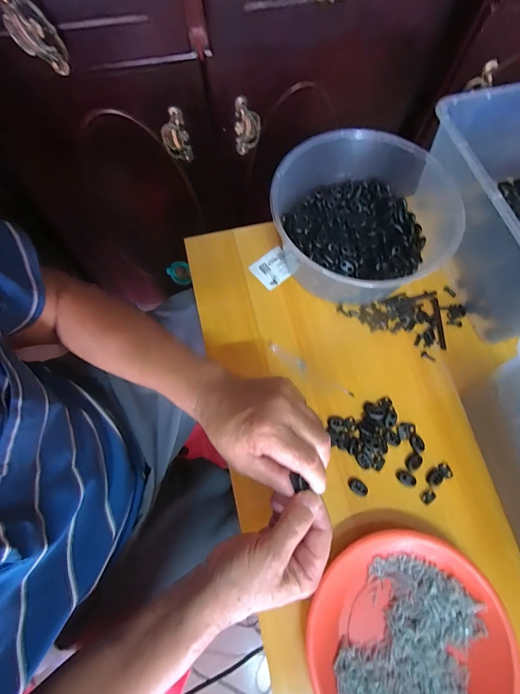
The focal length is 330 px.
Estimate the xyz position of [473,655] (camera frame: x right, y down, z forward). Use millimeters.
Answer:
(213, 308, 330)

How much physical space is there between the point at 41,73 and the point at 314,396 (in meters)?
0.537

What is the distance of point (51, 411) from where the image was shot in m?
0.311

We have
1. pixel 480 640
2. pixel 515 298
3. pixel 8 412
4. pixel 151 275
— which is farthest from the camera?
pixel 151 275

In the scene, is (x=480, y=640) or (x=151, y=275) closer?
(x=480, y=640)

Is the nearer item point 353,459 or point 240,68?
point 353,459

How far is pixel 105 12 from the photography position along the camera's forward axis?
361 mm

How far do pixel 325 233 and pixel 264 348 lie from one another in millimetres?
185

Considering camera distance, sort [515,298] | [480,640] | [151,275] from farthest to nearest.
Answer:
[151,275]
[515,298]
[480,640]

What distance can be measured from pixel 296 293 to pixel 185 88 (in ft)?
1.104

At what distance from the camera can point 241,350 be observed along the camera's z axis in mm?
434

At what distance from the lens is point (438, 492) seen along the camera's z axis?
1.238 feet

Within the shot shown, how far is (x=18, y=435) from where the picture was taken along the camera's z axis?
26.3 cm

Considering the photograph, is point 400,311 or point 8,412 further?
point 400,311

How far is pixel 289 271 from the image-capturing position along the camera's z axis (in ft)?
1.559

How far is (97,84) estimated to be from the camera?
1.434 ft

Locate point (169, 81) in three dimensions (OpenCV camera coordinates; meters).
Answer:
(-0.124, -0.366, 0.456)

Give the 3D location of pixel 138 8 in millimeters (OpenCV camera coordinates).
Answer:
(-133, -371, 363)

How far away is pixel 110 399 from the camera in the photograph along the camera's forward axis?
1.540ft

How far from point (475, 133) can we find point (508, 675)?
1.977 ft

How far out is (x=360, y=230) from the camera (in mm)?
475

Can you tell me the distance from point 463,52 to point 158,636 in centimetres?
76.6

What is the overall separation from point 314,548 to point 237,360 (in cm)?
22.6
